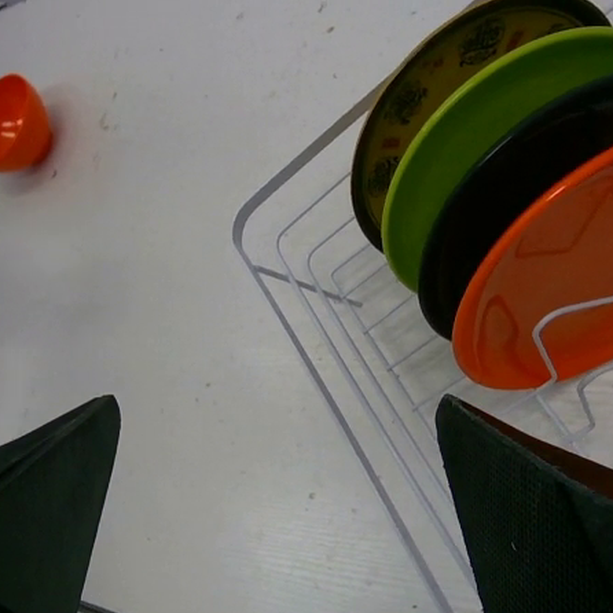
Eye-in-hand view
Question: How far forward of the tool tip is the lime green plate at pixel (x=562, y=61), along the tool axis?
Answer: 14.3 cm.

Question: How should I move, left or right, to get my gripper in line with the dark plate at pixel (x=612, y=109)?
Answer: Right.

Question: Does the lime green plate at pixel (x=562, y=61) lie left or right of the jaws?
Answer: Right.

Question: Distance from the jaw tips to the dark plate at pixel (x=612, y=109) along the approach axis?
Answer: 11.7 cm.

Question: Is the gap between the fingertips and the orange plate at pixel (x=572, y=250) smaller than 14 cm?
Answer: No.

